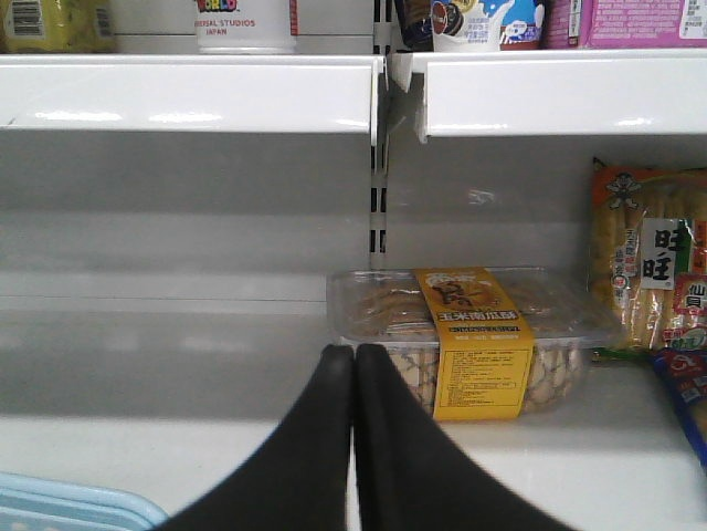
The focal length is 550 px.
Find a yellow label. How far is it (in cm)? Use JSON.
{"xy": [475, 344], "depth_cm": 41.9}
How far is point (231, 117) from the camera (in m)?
0.233
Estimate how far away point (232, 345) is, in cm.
59.4
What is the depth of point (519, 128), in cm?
20.7
